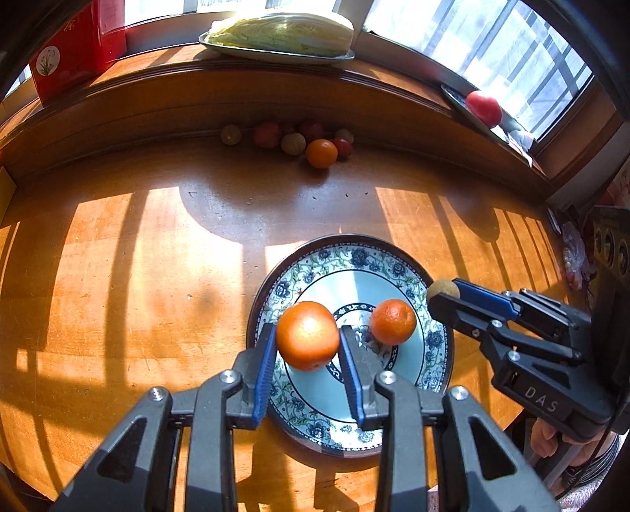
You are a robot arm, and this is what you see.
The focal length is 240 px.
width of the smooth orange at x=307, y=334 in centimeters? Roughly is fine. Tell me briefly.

roughly 3 centimetres

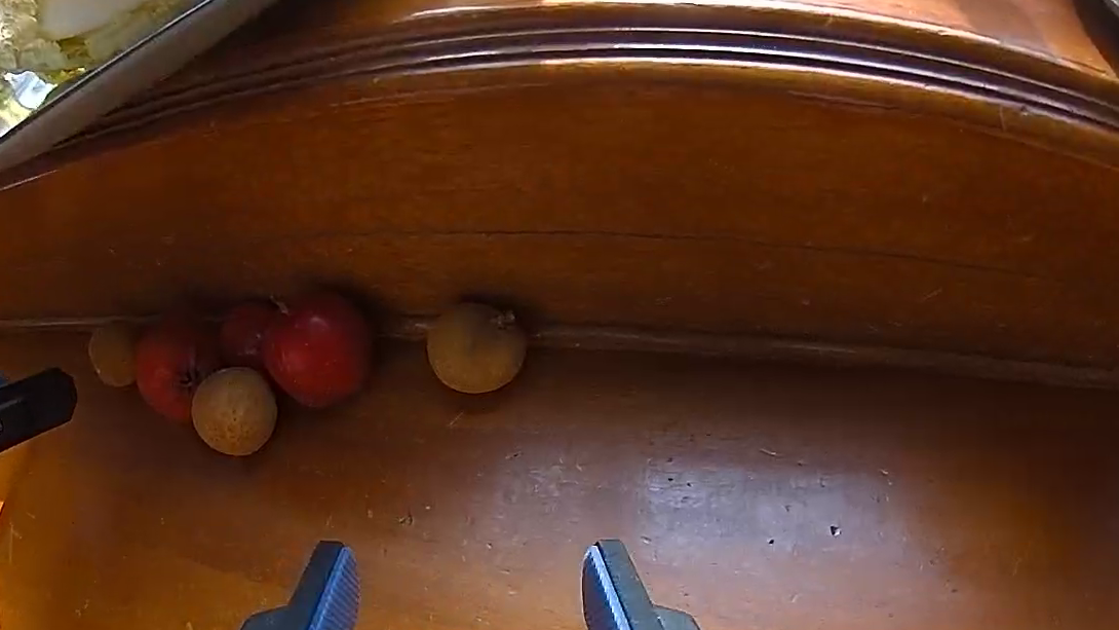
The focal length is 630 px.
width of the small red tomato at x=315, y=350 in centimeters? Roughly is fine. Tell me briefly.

roughly 3 centimetres

